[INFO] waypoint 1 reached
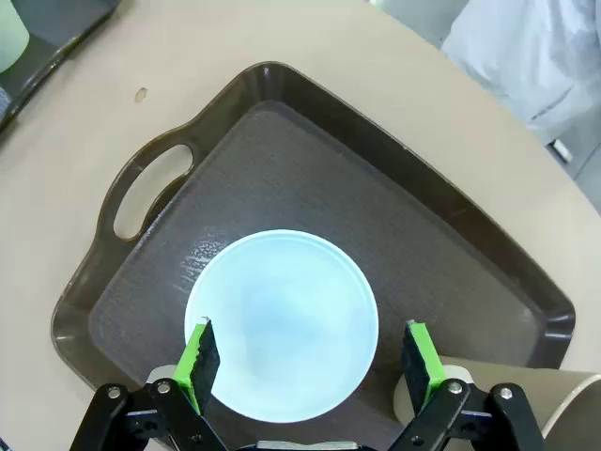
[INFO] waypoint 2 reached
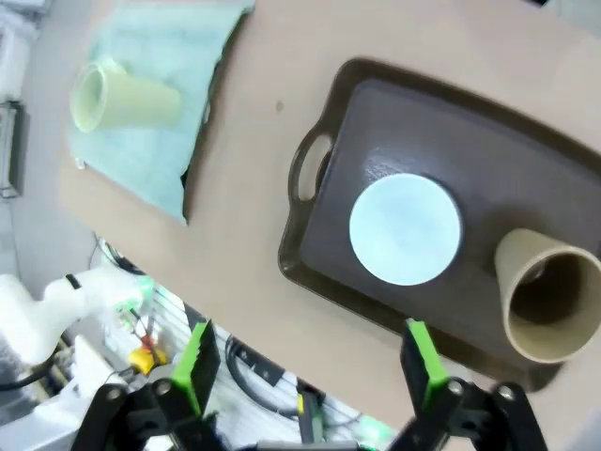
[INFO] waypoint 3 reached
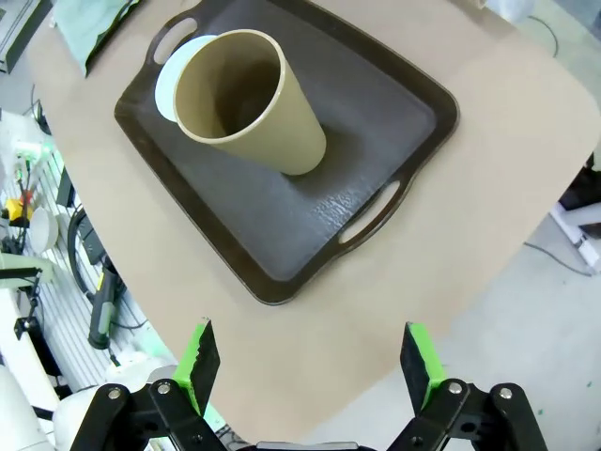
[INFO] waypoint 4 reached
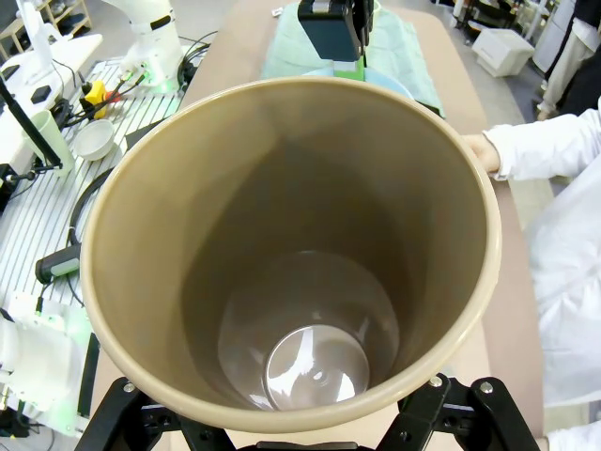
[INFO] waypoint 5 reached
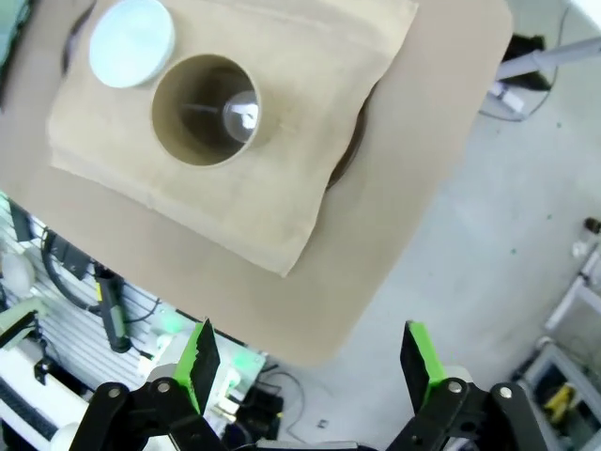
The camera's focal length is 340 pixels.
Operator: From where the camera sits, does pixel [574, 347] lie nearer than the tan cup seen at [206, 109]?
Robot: no
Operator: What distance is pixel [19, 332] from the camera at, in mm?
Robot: 548
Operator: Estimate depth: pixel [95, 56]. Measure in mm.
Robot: 315
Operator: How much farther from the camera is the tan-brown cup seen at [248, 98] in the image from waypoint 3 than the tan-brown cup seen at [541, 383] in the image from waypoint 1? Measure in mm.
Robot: 182
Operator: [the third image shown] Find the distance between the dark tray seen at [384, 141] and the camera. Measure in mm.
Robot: 337
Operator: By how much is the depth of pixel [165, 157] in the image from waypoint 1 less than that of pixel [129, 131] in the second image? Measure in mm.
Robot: 296
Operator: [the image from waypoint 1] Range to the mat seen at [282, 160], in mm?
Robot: 264
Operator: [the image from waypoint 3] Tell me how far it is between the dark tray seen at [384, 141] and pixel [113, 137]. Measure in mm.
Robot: 409
